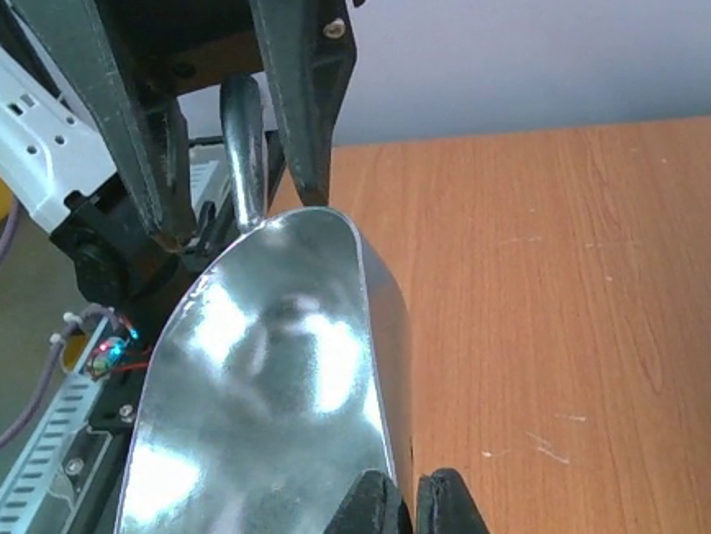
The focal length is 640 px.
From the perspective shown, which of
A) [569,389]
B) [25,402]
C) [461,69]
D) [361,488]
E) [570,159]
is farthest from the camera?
[461,69]

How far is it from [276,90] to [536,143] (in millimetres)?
514

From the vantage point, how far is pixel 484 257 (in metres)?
0.53

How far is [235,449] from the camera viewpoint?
0.472 feet

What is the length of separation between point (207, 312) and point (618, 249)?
420 mm

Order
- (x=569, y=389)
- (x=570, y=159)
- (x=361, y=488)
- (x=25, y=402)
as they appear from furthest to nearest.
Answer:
(x=570, y=159)
(x=25, y=402)
(x=569, y=389)
(x=361, y=488)

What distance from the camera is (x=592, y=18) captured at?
61.0 centimetres

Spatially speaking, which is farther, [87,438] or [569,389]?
[87,438]

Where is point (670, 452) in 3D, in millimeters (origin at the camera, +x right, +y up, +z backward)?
(190, -112, -369)

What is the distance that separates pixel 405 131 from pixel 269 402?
2.015ft

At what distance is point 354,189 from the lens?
0.64 meters

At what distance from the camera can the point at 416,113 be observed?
713mm

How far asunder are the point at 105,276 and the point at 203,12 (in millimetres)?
295

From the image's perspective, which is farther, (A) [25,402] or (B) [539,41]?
(B) [539,41]

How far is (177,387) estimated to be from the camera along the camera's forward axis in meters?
0.15

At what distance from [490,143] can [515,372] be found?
11.34 inches

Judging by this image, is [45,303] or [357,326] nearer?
[357,326]

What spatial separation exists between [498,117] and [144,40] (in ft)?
1.82

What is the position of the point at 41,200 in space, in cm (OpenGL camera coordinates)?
(-20.1, 4.3, -42.9)

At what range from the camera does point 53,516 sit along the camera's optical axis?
442mm

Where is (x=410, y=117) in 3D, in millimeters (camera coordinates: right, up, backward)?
(62, 167, -716)

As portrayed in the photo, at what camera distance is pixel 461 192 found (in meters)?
0.60

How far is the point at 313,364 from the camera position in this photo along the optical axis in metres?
0.15
